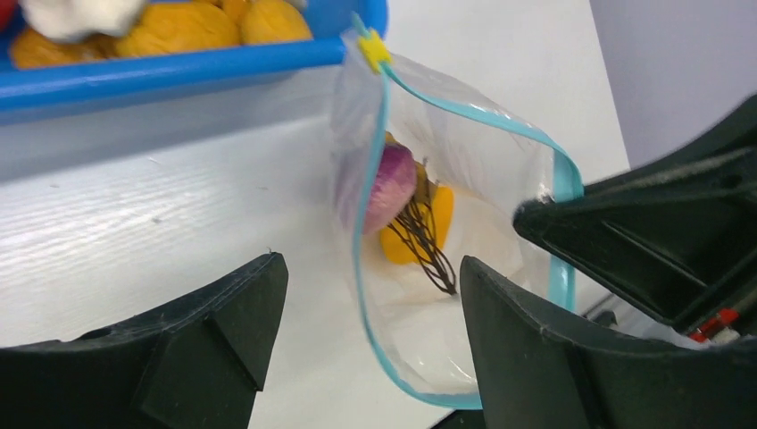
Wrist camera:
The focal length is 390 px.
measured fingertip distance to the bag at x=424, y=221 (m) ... 0.231
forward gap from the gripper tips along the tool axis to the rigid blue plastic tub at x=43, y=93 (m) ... 0.081
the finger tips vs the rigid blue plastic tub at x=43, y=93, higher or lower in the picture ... lower
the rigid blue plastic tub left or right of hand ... left
